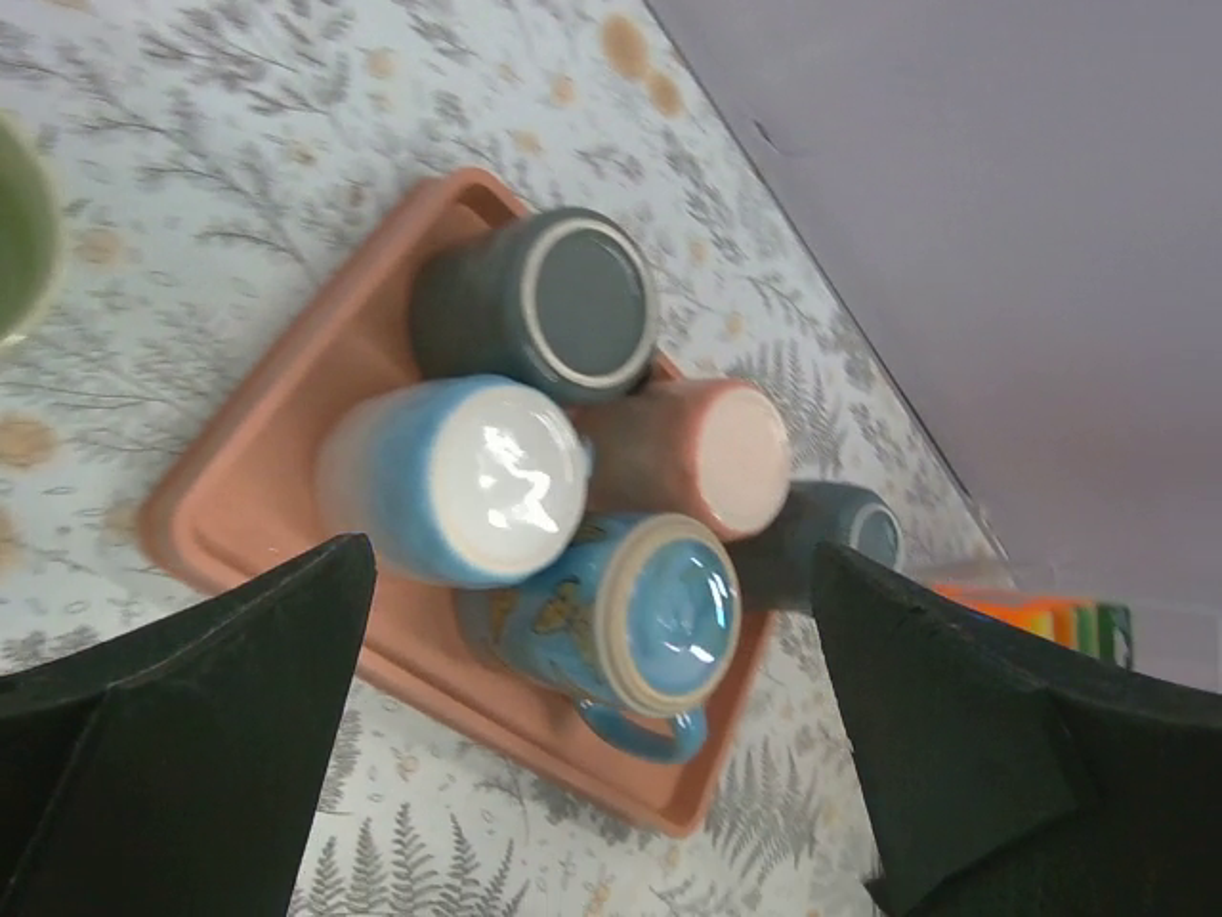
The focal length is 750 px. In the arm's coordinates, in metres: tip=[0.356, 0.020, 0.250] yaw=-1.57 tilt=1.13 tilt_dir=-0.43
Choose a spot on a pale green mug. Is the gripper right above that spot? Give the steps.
Pale green mug: pixel (31, 230)
Spot straight below the gripper: (254, 541)
Error right in the picture ≈ -0.085 m
Error up in the picture ≈ 0.093 m
Picture right, in the arm's axes = (cos(yaw), sin(yaw)) = (cos(-1.57), sin(-1.57)) = (0.001, -1.000)
Picture up, in the arm's axes = (-sin(yaw), cos(yaw)) = (1.000, 0.001)
Move = error right × picture right + error up × picture up = -0.085 × (0.001, -1.000) + 0.093 × (1.000, 0.001) = (0.093, 0.085) m
Target = tip + move = (0.356, 0.020) + (0.093, 0.085) = (0.449, 0.105) m
Distance to move = √(0.093² + 0.085²) = 0.126 m
Lined up (within 0.02 m)? 0.126 ≥ 0.02, so no
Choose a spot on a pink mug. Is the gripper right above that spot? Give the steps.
Pink mug: pixel (694, 447)
Spot straight below the gripper: (254, 541)
Error right in the picture ≈ 0.168 m
Error up in the picture ≈ 0.044 m
Picture right, in the arm's axes = (cos(yaw), sin(yaw)) = (cos(-1.57), sin(-1.57)) = (0.001, -1.000)
Picture up, in the arm's axes = (-sin(yaw), cos(yaw)) = (1.000, 0.001)
Move = error right × picture right + error up × picture up = 0.168 × (0.001, -1.000) + 0.044 × (1.000, 0.001) = (0.044, -0.168) m
Target = tip + move = (0.356, 0.020) + (0.044, -0.168) = (0.400, -0.148) m
Distance to move = √(0.044² + (-0.168)²) = 0.174 m
Lined up (within 0.02 m)? 0.174 ≥ 0.02, so no
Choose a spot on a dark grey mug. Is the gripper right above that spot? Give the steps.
Dark grey mug: pixel (545, 304)
Spot straight below the gripper: (254, 541)
Error right in the picture ≈ 0.080 m
Error up in the picture ≈ 0.095 m
Picture right, in the arm's axes = (cos(yaw), sin(yaw)) = (cos(-1.57), sin(-1.57)) = (0.001, -1.000)
Picture up, in the arm's axes = (-sin(yaw), cos(yaw)) = (1.000, 0.001)
Move = error right × picture right + error up × picture up = 0.080 × (0.001, -1.000) + 0.095 × (1.000, 0.001) = (0.095, -0.080) m
Target = tip + move = (0.356, 0.020) + (0.095, -0.080) = (0.451, -0.060) m
Distance to move = √(0.095² + (-0.080)²) = 0.124 m
Lined up (within 0.02 m)? 0.124 ≥ 0.02, so no
